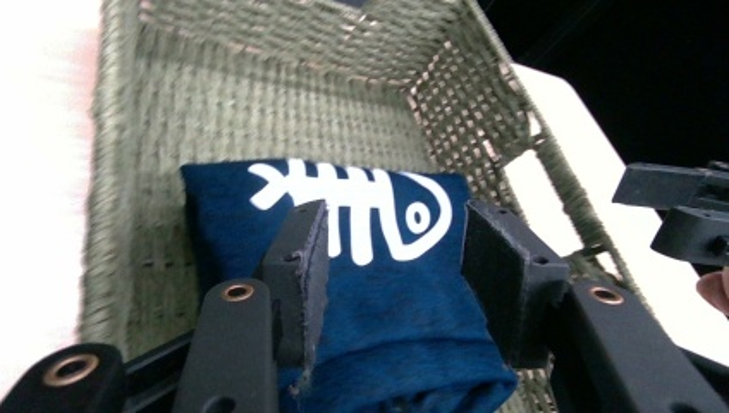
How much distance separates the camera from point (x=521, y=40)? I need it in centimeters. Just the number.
164.4
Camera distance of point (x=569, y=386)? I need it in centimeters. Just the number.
6.4
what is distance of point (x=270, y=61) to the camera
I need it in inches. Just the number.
13.0
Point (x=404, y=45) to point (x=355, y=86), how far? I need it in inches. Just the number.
2.4
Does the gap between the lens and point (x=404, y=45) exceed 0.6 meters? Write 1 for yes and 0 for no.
0
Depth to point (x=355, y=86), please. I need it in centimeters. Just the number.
37.2
